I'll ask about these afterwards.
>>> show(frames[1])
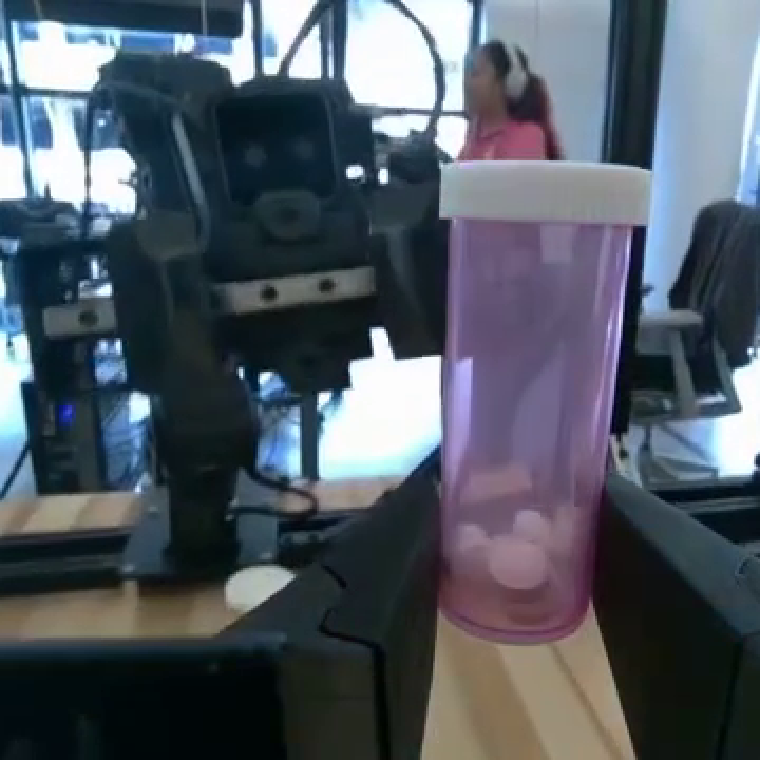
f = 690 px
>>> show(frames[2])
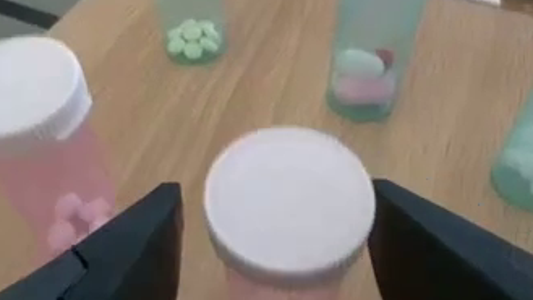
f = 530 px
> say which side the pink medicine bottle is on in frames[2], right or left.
left
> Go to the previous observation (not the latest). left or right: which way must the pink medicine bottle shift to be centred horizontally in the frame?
left
